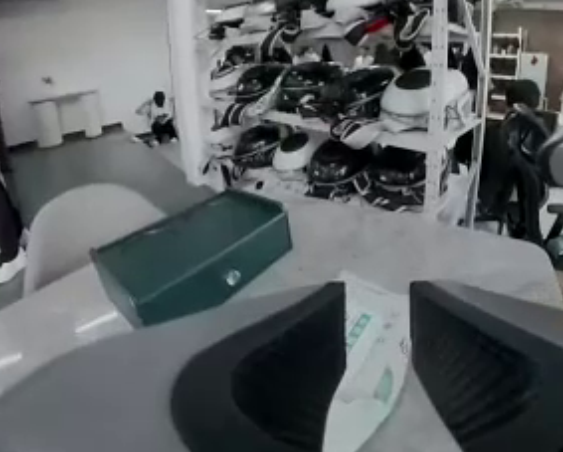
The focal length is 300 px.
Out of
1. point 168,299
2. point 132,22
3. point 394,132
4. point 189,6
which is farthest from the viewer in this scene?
point 132,22

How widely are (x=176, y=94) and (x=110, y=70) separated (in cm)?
347.3

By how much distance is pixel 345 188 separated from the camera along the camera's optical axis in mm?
1424

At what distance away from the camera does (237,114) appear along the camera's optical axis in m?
1.761

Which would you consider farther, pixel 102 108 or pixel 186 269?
pixel 102 108

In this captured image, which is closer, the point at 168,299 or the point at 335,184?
the point at 168,299

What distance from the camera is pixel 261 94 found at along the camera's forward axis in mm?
1753

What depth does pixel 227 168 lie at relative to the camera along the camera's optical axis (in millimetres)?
2328

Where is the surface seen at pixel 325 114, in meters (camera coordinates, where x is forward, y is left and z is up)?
(1.243, -0.175, 0.479)

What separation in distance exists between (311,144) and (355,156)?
310 millimetres

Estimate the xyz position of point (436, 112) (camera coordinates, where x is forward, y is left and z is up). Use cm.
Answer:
(85.5, -50.7, 36.7)

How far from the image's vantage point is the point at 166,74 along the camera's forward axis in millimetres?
5313

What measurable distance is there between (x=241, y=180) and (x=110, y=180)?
191.1 centimetres

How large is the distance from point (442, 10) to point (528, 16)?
552.6cm

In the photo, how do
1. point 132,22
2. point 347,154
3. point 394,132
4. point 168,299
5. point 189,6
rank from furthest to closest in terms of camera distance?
point 132,22, point 189,6, point 347,154, point 394,132, point 168,299

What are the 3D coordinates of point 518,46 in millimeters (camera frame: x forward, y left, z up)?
(3570, -4146, 3088)

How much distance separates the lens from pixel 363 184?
1.365 m

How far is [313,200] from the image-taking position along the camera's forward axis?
658 mm

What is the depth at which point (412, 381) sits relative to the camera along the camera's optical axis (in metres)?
0.283

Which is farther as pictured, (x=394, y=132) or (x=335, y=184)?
(x=335, y=184)

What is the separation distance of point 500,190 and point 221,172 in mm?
2061

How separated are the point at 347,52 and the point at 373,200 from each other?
112.8 cm

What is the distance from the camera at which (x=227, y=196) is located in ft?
1.830
